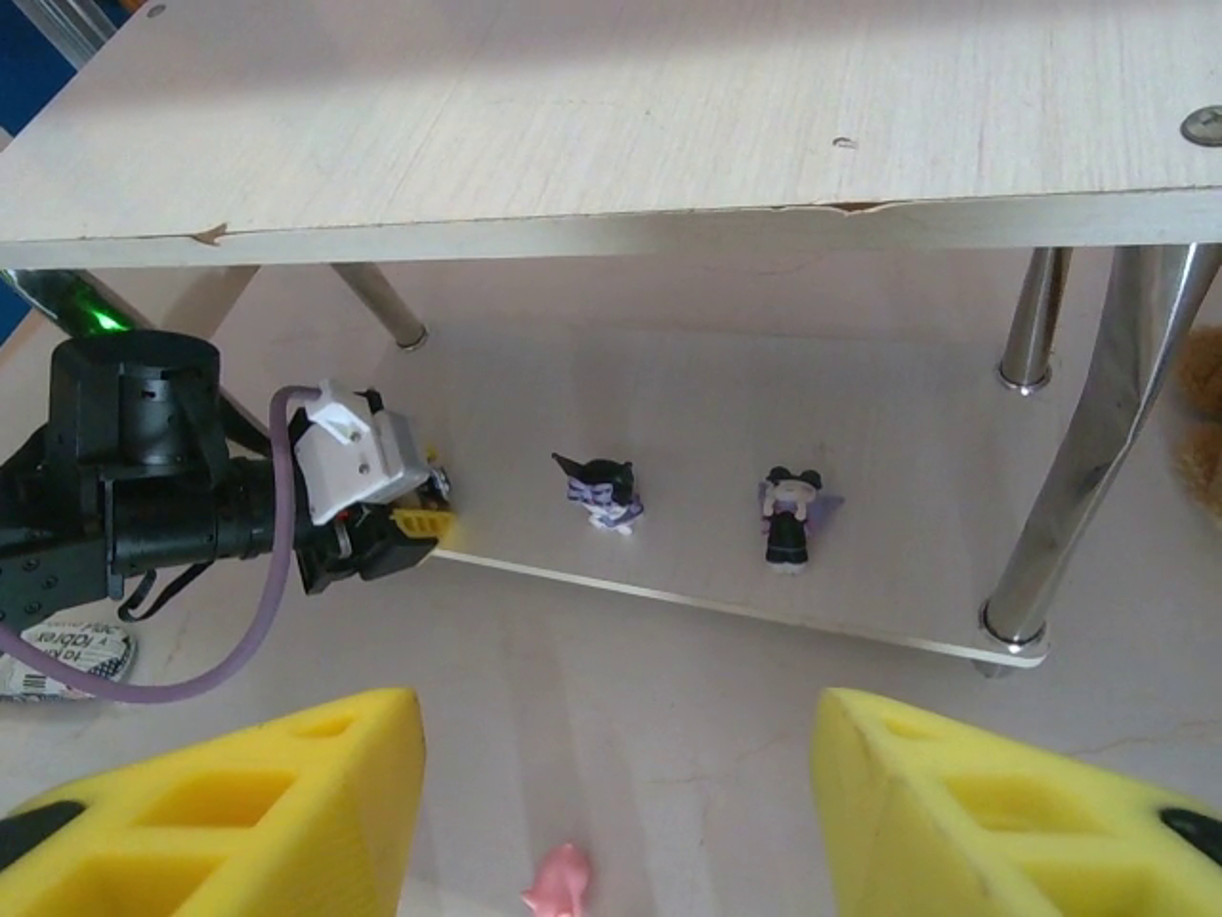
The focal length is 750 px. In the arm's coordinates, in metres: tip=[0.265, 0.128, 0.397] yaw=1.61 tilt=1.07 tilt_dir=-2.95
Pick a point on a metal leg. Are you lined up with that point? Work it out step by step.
Metal leg: at (1159, 281)
Spot straight below the gripper: (809, 898)
Gap right in the picture ≈ 0.122 m
Gap up in the picture ≈ 0.116 m
Picture right, in the arm's axes = (cos(yaw), sin(yaw)) = (cos(1.61), sin(1.61)) = (-0.039, 0.999)
Picture up, in the arm's axes = (-sin(yaw), cos(yaw)) = (-0.999, -0.039)
Move = gap right · picture right + gap up · picture up = 0.122 · (-0.039, 0.999) + 0.116 · (-0.999, -0.039) = (-0.121, 0.117) m
Target = tip + move = (0.265, 0.128) + (-0.121, 0.117) = (0.144, 0.245) m
Length of the move = √((-0.121)² + 0.117²) = 0.168 m
Lined up (within 0.02 m)? 0.168 ≥ 0.02, so no
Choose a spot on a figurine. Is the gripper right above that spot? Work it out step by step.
Figurine: at (600, 486)
Spot straight below the gripper: (809, 898)
Gap right in the picture ≈ -0.087 m
Gap up in the picture ≈ 0.210 m
Picture right, in the arm's axes = (cos(yaw), sin(yaw)) = (cos(1.61), sin(1.61)) = (-0.039, 0.999)
Picture up, in the arm's axes = (-sin(yaw), cos(yaw)) = (-0.999, -0.039)
Move = gap right · picture right + gap up · picture up = -0.087 · (-0.039, 0.999) + 0.210 · (-0.999, -0.039) = (-0.206, -0.095) m
Target = tip + move = (0.265, 0.128) + (-0.206, -0.095) = (0.059, 0.033) m
Length of the move = √((-0.206)² + (-0.095)²) = 0.227 m
Lined up (within 0.02 m)? 0.227 ≥ 0.02, so no
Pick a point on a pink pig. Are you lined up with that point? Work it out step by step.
Pink pig: at (562, 879)
Spot straight below the gripper: (809, 898)
Gap right in the picture ≈ -0.136 m
Gap up in the picture ≈ 0.009 m
Picture right, in the arm's axes = (cos(yaw), sin(yaw)) = (cos(1.61), sin(1.61)) = (-0.039, 0.999)
Picture up, in the arm's axes = (-sin(yaw), cos(yaw)) = (-0.999, -0.039)
Move = gap right · picture right + gap up · picture up = -0.136 · (-0.039, 0.999) + 0.009 · (-0.999, -0.039) = (-0.004, -0.136) m
Target = tip + move = (0.265, 0.128) + (-0.004, -0.136) = (0.261, -0.008) m
Length of the move = √((-0.004)² + (-0.136)²) = 0.136 m
Lined up (within 0.02 m)? 0.136 ≥ 0.02, so no
